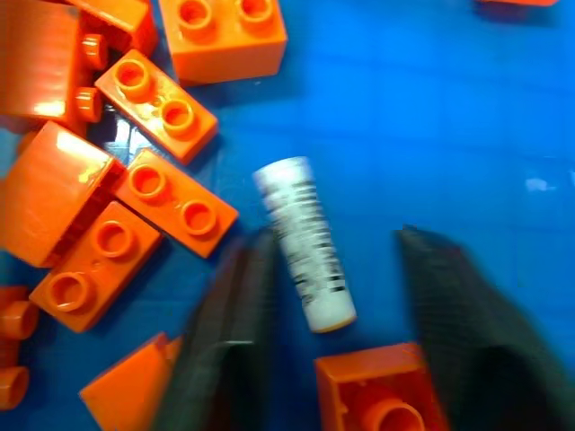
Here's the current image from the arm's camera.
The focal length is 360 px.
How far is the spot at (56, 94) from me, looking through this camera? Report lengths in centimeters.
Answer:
Estimated at 9.0 centimeters.
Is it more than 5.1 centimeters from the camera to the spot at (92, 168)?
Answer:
yes
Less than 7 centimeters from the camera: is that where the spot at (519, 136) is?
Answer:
no
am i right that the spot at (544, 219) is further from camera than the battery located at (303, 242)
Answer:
yes
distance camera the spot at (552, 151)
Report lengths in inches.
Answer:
5.3 inches from the camera.
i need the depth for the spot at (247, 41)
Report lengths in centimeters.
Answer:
It's 9.8 centimeters away.
